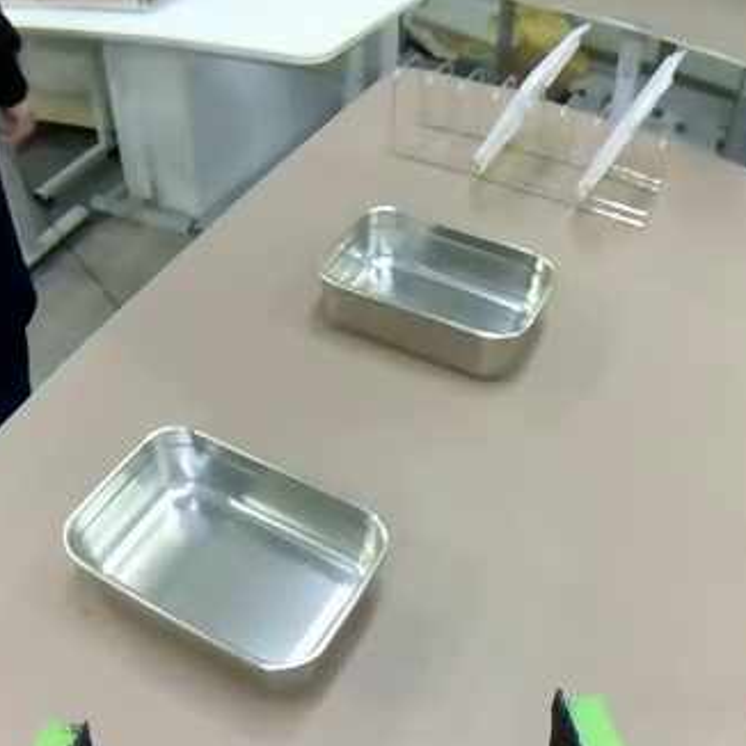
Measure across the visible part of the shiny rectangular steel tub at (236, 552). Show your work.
Physical span ≈ 12.1 cm
Edges: (176, 625), (268, 464)
Apparent span = √((268 - 176)² + (625 - 464)²) = 185 px
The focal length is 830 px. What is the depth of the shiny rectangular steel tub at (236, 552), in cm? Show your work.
Depth = focal length · physical span / apparent span = 830 · 12.1 / 185 = 54.3 cm
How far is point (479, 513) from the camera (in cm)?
57.8
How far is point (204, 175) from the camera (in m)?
2.337
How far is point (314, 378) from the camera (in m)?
0.664
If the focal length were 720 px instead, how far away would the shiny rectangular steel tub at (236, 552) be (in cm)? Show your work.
Depth = focal length · physical span / apparent span = 720 · 12.1 / 185 = 47.1 cm
